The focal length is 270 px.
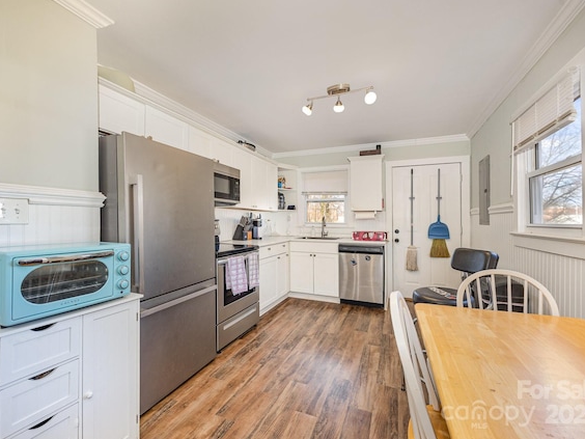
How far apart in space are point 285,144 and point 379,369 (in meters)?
3.31

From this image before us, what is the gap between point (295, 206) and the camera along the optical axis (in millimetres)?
4641

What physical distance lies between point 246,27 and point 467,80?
1917mm

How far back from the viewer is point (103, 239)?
1683mm

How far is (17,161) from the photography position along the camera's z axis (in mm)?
1305

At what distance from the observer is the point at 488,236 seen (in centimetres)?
296

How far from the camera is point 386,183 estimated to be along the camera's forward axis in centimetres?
413

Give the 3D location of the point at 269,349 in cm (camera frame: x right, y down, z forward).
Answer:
(-22, 121, 247)

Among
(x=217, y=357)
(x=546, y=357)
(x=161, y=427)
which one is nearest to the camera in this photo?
(x=546, y=357)

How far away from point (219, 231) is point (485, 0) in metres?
2.98

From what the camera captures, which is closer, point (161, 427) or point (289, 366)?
point (161, 427)

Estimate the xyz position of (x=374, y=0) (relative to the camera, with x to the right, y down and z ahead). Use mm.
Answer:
(455, -1206, 1465)

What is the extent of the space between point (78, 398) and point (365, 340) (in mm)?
2278

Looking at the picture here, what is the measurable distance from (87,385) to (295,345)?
1.73 m

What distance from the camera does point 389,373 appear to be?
6.84 ft

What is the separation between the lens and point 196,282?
2039 millimetres

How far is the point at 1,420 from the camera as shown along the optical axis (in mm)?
945

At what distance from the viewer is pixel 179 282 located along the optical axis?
1.88m

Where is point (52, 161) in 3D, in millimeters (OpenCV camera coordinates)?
(-1307, -316, 1448)

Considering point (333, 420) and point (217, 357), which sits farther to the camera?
point (217, 357)

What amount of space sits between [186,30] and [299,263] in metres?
3.03

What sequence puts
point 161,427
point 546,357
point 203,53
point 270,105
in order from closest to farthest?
point 546,357
point 161,427
point 203,53
point 270,105
